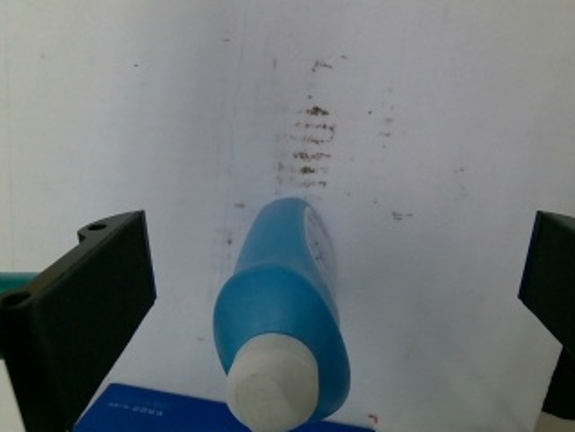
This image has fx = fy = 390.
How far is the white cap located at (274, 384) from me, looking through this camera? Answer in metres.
0.125 m
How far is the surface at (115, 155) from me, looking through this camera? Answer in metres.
0.313 m
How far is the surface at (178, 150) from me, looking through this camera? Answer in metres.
0.309 m
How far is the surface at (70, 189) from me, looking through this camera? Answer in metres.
0.322 m
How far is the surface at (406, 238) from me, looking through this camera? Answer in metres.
0.311 m
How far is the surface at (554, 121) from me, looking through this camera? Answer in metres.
0.283 m
